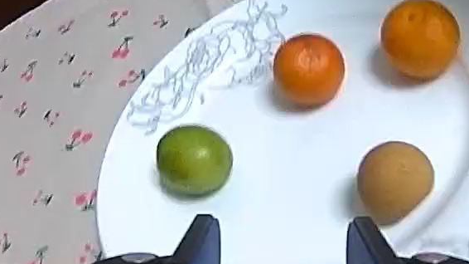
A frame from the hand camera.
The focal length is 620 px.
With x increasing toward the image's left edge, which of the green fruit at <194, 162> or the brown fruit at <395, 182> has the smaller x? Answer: the brown fruit
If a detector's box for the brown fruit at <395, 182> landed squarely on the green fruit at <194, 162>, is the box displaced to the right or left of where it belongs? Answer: left
